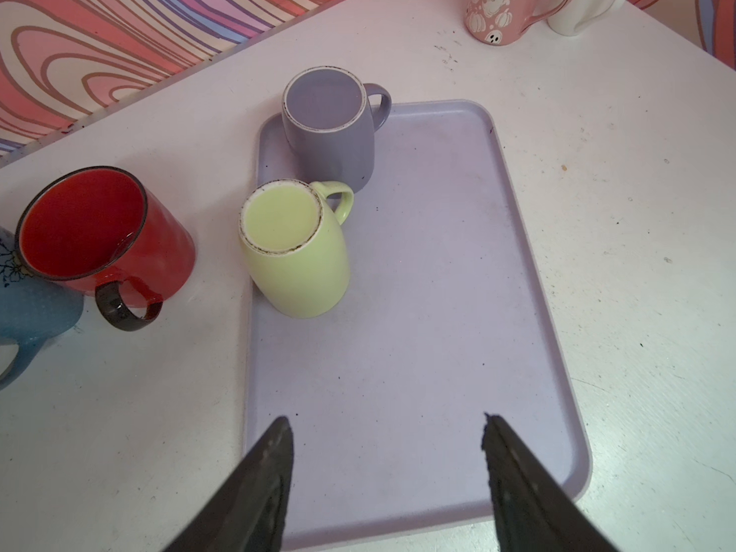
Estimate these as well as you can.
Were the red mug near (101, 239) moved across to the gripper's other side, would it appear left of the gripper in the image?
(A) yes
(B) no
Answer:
(B) no
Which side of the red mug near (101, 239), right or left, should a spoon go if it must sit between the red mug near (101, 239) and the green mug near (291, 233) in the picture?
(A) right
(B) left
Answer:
(A) right
